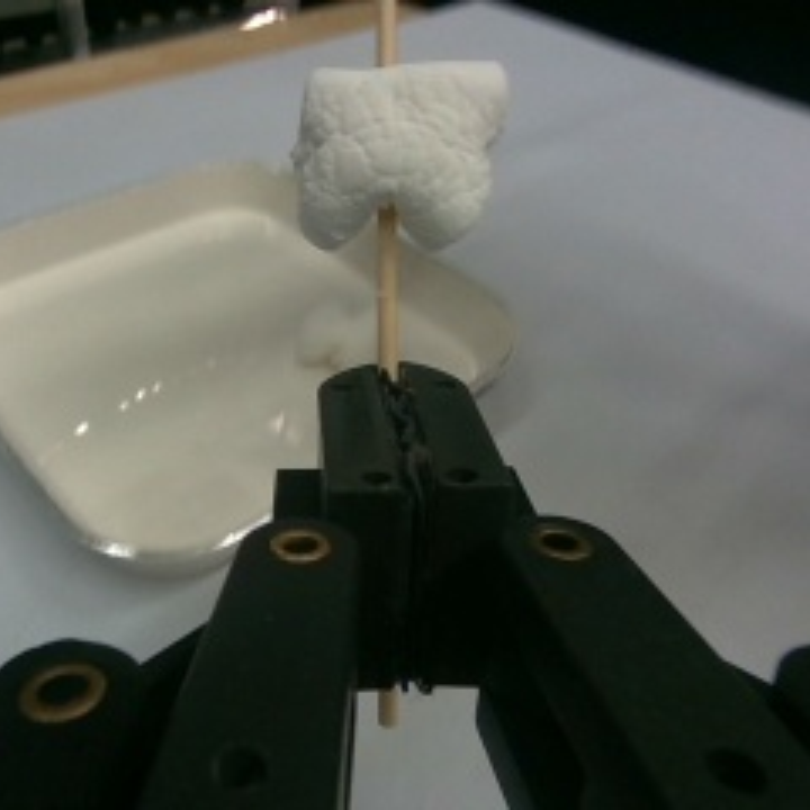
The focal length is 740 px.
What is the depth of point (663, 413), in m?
0.232
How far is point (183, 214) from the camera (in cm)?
28.7
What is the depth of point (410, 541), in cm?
7.9
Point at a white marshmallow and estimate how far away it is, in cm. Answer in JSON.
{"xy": [403, 123], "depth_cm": 11.0}
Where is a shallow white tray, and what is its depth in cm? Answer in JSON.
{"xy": [109, 318], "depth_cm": 24.4}
